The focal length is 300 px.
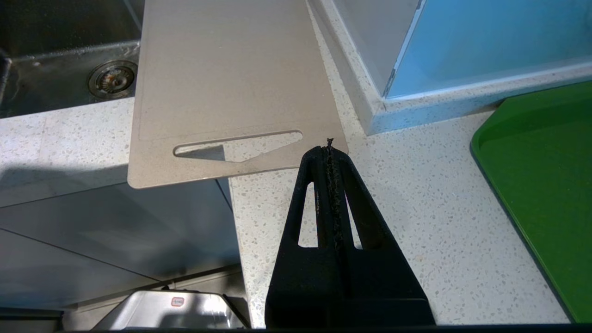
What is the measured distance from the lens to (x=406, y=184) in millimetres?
297

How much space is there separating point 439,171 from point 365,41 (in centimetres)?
15.2

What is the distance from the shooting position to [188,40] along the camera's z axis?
0.41 meters

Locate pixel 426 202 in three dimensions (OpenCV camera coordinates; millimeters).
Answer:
(125, 34, 287)

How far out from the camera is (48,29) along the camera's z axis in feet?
2.14

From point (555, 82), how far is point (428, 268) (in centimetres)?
26.1

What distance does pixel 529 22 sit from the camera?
249mm

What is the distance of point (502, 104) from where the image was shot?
321 millimetres

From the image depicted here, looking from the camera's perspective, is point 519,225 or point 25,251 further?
point 25,251

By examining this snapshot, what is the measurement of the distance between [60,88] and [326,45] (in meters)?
0.61

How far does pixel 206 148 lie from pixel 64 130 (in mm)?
165

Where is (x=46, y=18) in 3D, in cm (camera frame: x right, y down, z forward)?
(-54.0, -32.0, 63.9)

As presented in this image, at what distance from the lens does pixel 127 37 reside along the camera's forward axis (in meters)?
0.70

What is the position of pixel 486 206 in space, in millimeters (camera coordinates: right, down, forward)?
(184, 38, 287)

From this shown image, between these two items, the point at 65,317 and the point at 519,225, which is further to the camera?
the point at 65,317

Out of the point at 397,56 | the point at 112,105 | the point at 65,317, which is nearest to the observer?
the point at 397,56

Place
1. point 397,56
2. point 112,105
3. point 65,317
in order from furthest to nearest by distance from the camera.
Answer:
point 65,317, point 112,105, point 397,56

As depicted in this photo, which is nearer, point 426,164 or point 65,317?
point 426,164

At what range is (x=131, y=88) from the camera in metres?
0.65

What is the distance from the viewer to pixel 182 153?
32.3cm

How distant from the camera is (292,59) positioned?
0.39m

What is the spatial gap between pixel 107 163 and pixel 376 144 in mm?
287

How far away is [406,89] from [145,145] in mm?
280
